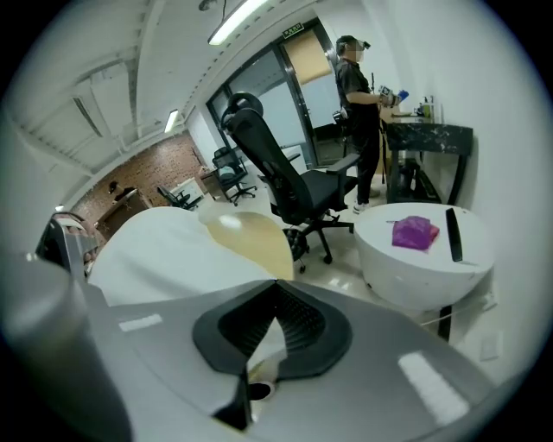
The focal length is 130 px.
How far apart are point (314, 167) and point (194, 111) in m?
3.890

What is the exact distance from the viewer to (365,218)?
58.4 centimetres

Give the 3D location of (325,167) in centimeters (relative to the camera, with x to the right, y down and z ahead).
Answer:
(97.4, -98.3, 244.9)

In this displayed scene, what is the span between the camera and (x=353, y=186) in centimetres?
79.8

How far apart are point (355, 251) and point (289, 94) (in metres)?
2.701

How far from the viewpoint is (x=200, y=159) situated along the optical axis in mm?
4091

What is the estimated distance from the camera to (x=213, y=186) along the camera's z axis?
2888mm

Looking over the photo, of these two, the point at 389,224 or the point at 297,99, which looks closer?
the point at 389,224

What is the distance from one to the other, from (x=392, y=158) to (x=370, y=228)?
0.440 meters

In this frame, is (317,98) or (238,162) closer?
(317,98)

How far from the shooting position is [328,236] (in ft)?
3.721

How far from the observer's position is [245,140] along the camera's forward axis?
64.2cm

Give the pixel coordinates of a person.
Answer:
[358,104]

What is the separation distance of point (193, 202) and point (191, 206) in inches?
11.26

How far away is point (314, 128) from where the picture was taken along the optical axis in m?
2.106

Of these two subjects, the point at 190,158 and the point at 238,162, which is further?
the point at 190,158

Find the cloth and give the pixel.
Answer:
[164,251]

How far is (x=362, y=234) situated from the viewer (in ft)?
1.718

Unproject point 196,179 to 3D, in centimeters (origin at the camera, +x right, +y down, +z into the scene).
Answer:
(-288.5, -128.5, 416.3)
